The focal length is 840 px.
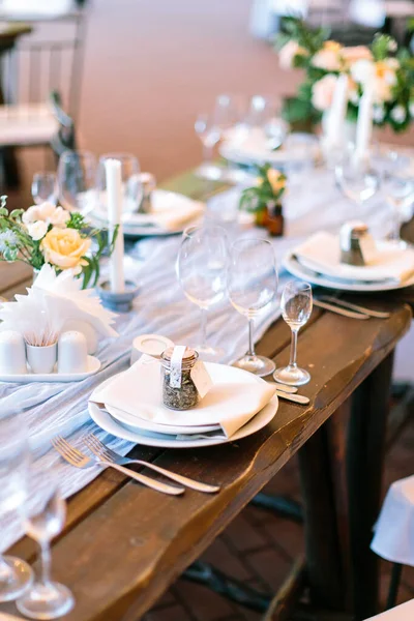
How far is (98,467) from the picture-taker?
1.23m

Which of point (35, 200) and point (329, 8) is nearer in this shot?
point (35, 200)

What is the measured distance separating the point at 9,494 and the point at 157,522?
7.9 inches

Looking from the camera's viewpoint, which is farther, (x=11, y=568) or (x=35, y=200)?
(x=35, y=200)

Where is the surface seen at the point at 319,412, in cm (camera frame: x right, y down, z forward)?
(19, 17, 143)

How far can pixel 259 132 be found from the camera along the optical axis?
117 inches

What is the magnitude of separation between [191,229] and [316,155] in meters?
1.30

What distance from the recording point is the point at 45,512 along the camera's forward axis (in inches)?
38.9

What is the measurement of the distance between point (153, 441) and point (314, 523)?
904mm

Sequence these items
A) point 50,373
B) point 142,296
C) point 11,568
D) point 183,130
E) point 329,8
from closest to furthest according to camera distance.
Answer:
point 11,568 < point 50,373 < point 142,296 < point 183,130 < point 329,8

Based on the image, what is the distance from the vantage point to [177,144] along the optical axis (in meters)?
6.25

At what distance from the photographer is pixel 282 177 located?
7.40 ft

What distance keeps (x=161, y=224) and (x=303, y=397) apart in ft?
2.87

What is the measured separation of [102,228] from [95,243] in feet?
1.15

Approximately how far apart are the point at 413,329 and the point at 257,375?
176 cm

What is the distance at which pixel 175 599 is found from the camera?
2.24m

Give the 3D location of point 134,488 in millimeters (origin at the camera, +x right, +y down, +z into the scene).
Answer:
(-103, 251, 1188)

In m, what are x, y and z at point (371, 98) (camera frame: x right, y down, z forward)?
(0.53, -0.68, 2.70)

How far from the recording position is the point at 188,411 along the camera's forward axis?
4.29 feet

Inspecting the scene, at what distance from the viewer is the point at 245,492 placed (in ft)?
3.94

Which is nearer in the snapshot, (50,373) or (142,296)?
(50,373)

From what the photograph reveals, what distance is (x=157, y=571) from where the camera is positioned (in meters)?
1.04

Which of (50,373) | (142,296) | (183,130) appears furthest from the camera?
(183,130)
